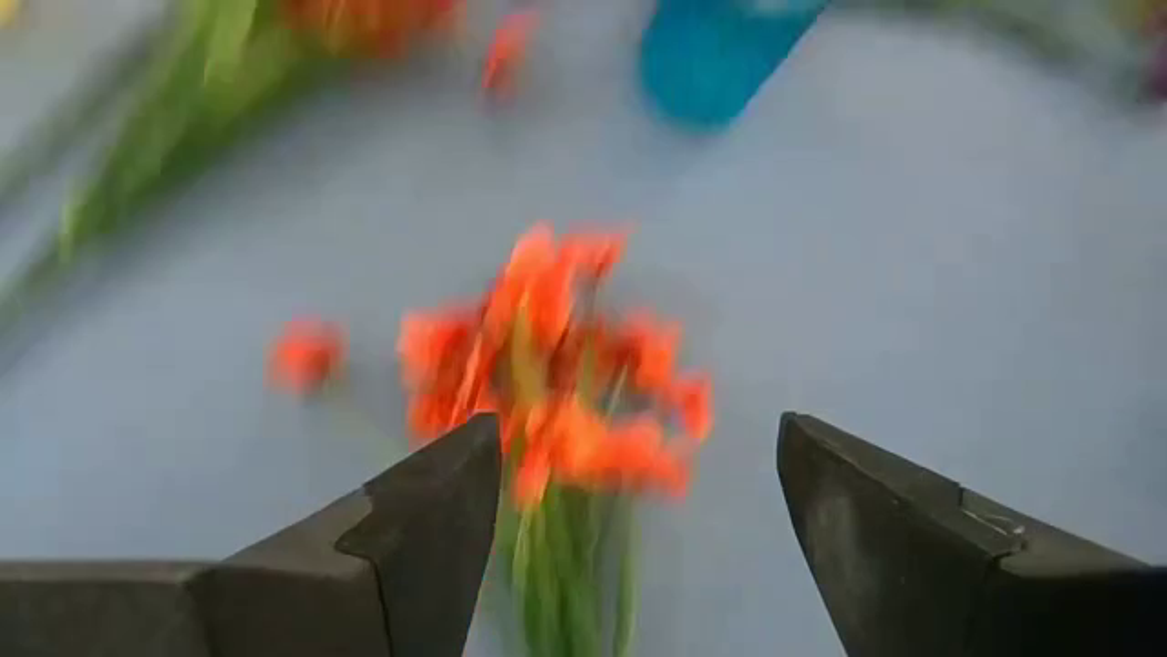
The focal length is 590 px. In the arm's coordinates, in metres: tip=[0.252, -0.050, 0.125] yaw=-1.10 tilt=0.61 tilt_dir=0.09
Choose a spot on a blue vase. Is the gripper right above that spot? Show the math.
Blue vase: at (719, 42)
Spot straight below the gripper: (534, 449)
Error right in the picture ≈ 0.067 m
Error up in the picture ≈ 0.162 m
Picture right, in the arm's axes = (cos(yaw), sin(yaw)) = (cos(-1.10), sin(-1.10)) = (0.454, -0.891)
Picture up, in the arm's axes = (-sin(yaw), cos(yaw)) = (0.891, 0.454)
Move = error right × picture right + error up × picture up = 0.067 × (0.454, -0.891) + 0.162 × (0.891, 0.454) = (0.175, 0.014) m
Goal = tip + move = (0.252, -0.050) + (0.175, 0.014) = (0.427, -0.036) m
Length of the move = √(0.175² + 0.014²) = 0.176 m
Lined up (within 0.02 m)? 0.176 ≥ 0.02, so no
